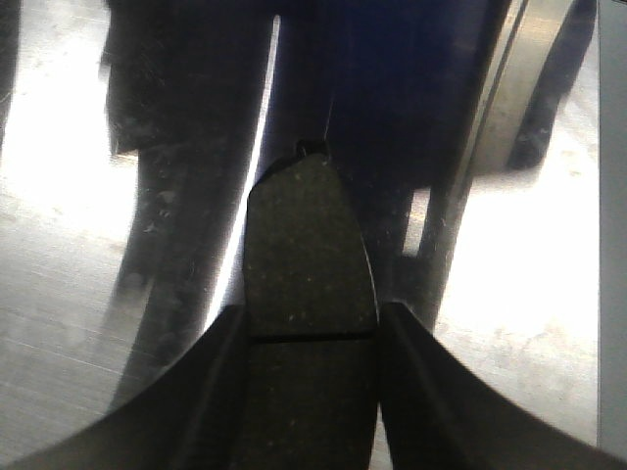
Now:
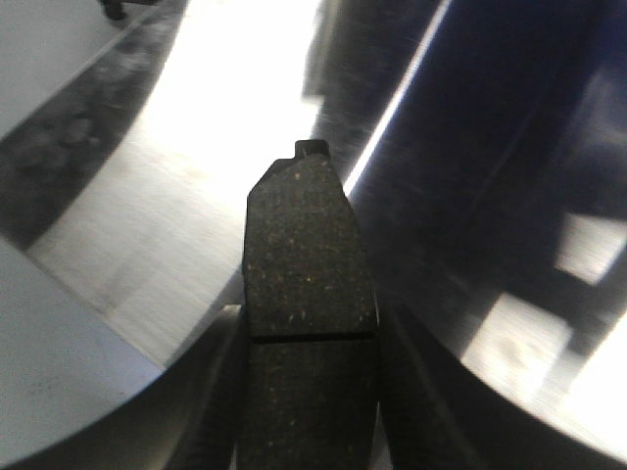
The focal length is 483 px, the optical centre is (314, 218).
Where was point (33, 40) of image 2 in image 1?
out of view
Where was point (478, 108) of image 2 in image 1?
[154, 95]
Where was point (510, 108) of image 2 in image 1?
[183, 88]
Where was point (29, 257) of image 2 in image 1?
out of view
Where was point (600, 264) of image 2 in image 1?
hidden
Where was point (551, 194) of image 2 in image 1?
[224, 154]
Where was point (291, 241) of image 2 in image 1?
moved
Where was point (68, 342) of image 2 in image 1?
out of view
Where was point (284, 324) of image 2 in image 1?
moved
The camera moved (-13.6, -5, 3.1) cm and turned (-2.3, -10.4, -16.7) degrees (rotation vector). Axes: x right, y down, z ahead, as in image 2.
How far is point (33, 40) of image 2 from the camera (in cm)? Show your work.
Same point in image 1: out of view, so can't triangulate
Depth by eye ~ 118.1 cm
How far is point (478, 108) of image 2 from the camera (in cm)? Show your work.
Same point in image 1: (154, 95)
Lens distortion: small
Corrected for the turn = (154, 95) rotated by (2.3, 10.4, 16.7) degrees = (287, 51)
Disparity in x = 287 - 478 = -191 px
Pixels from centre = 287 - 314 = -27 px
Depth = (focal length * move right - pixels from centre * move ahead) / disparity = (483 * (-13.6) - (-27) * 3.1) / (-191) = (-6568.8 - (-83.7)) / (-191) = -6485.1 / (-191) = 34.0 cm
